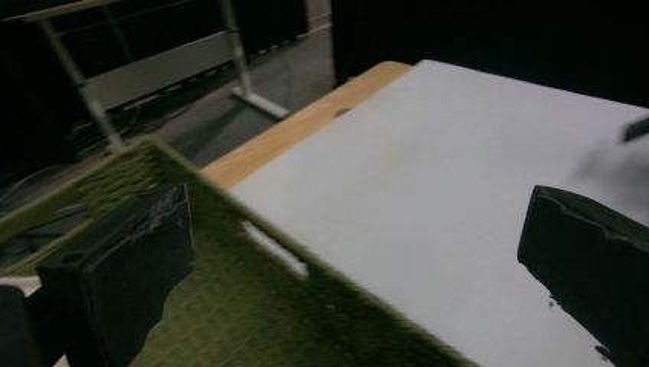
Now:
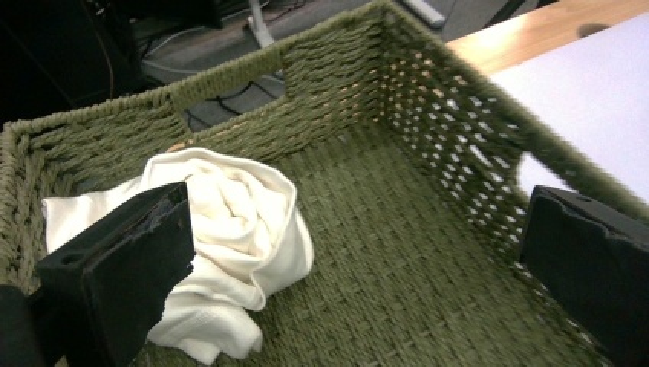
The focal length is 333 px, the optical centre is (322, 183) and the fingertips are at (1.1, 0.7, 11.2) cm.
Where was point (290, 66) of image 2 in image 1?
[83, 196]
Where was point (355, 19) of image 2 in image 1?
[131, 152]
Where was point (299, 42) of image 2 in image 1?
[87, 178]
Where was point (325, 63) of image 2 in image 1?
[117, 187]
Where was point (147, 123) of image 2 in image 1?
out of view
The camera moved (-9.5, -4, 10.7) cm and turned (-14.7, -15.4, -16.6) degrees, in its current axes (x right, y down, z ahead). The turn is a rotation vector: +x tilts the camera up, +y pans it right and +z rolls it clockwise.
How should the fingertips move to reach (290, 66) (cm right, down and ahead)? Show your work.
Match in image 1: (83, 196)
Lens distortion: small
Corrected for the turn = (83, 196) rotated by (14.7, 15.4, 16.6) degrees = (208, 63)
Disparity in x = 208 − 290 = -82 px
Pixels from centre = 208 − 322 = -114 px
Depth = (focal length × move right − pixels from centre × move ahead) / disparity = (333 × (-9.5) − (-114) × 10.7) / (-82) = (-3163.5 − (-1219.8)) / (-82) = -1943.7 / (-82) = 23.7 cm
Right of the camera = (x − centre x) × depth / focal length = (290 − 322) × 23.7 / 333 = -2.3 cm
Down from the camera = (y − centre y) × depth / focal length = (66 − 183) × 23.7 / 333 = -8.3 cm
From the fingertips = (right, down, depth) − fingertips = (-2.3, -8.3, 23.7) − (1.1, 0.7, 11.2) = (-3.4, -9.0, 12.5) cm
Between the fingers? no
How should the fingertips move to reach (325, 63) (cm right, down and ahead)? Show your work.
Match in image 1: (117, 187)
Lens distortion: small
Corrected for the turn = (117, 187) rotated by (14.7, 15.4, 16.6) degrees = (236, 62)
Disparity in x = 236 − 325 = -89 px
Pixels from centre = 236 − 322 = -86 px
Depth = (focal length × move right − pixels from centre × move ahead) / disparity = (333 × (-9.5) − (-86) × 10.7) / (-89) = (-3163.5 − (-920.2)) / (-89) = -2243.3 / (-89) = 25.2 cm
Right of the camera = (x − centre x) × depth / focal length = (325 − 322) × 25.2 / 333 = 0.2 cm
Down from the camera = (y − centre y) × depth / focal length = (63 − 183) × 25.2 / 333 = -9.1 cm
From the fingertips = (right, down, depth) − fingertips = (0.2, -9.1, 25.2) − (1.1, 0.7, 11.2) = (-0.9, -9.8, 14.0) cm
Between the fingers? no
